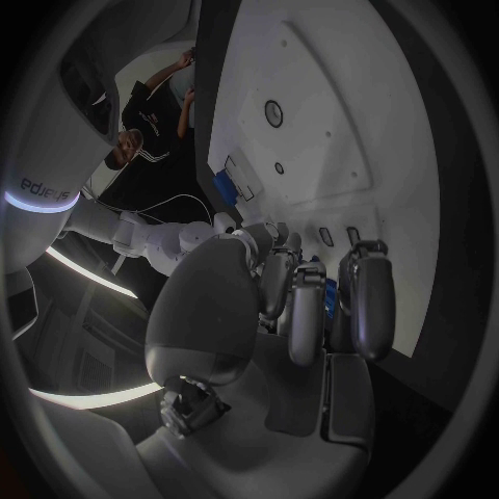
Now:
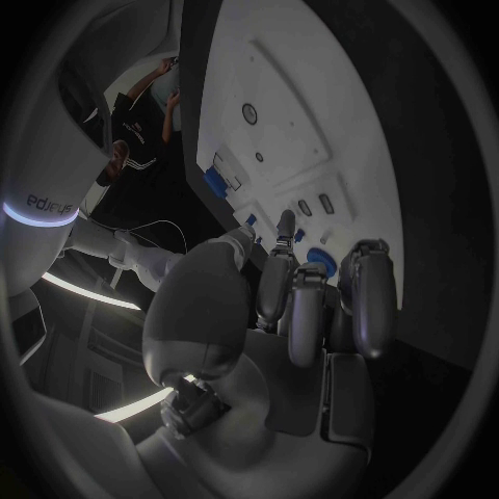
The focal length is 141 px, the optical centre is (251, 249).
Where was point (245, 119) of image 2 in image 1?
[268, 119]
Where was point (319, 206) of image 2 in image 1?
[345, 239]
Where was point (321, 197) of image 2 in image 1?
[350, 229]
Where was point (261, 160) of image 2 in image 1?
[281, 172]
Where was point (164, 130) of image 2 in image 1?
[180, 125]
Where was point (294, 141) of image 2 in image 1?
[327, 157]
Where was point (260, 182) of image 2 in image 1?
[276, 196]
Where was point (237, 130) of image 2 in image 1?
[256, 132]
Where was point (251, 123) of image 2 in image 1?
[274, 125]
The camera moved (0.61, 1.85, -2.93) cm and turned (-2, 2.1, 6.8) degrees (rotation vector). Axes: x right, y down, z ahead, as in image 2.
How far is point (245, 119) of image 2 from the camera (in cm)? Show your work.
Match in image 1: (268, 119)
Lens distortion: too large to triangulate
Estimated depth ≈ 13.9 cm
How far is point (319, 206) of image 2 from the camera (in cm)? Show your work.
Match in image 1: (345, 239)
Lens distortion: too large to triangulate
Estimated depth ≈ 15.8 cm
